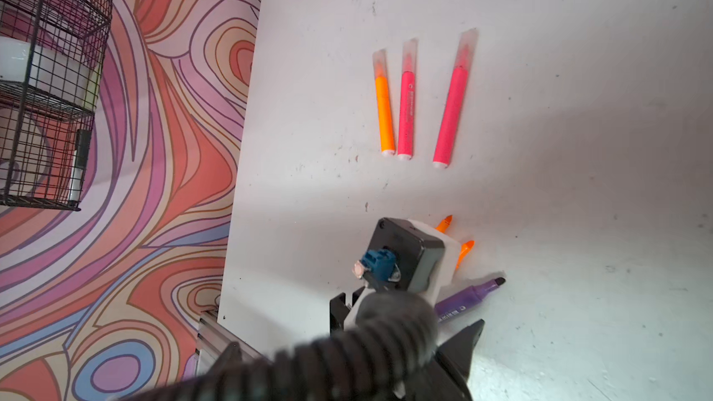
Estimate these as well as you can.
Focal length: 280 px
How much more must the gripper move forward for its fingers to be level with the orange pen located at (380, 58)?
About 35.1 cm, forward only.
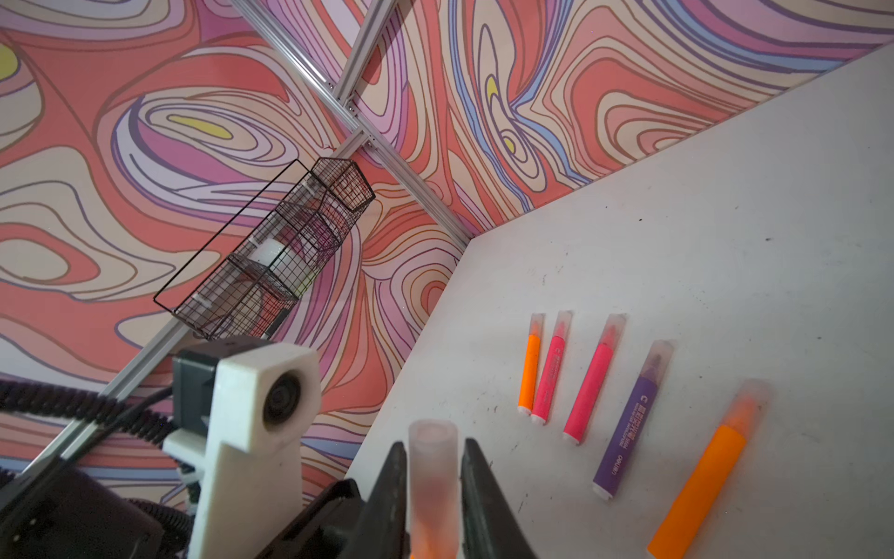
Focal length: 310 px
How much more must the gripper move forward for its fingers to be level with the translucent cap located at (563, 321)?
About 27.1 cm, forward only.
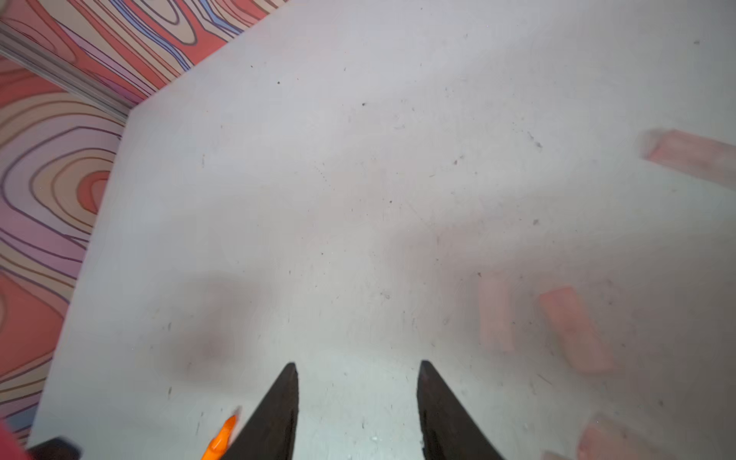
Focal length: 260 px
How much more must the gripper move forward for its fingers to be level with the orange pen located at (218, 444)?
About 5.0 cm, forward only.
